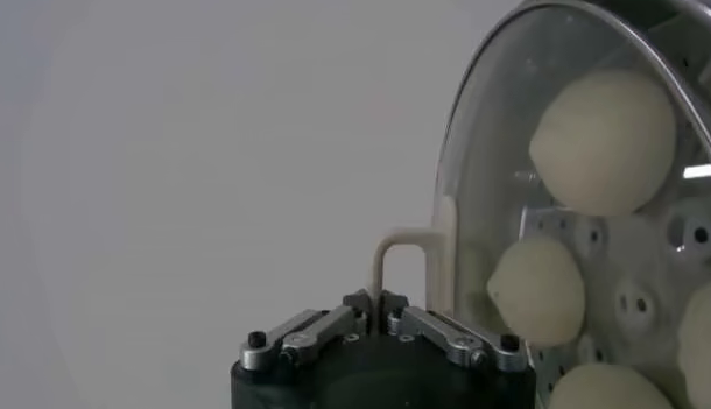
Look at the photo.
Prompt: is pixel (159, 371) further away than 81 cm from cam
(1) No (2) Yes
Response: (1)

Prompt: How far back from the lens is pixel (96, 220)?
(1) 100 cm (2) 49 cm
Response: (2)

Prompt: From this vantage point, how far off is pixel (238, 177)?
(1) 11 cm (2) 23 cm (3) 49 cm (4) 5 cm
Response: (3)

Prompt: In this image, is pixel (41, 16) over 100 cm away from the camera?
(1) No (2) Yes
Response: (1)

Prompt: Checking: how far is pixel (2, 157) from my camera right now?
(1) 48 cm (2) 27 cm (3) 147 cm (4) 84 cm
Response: (1)

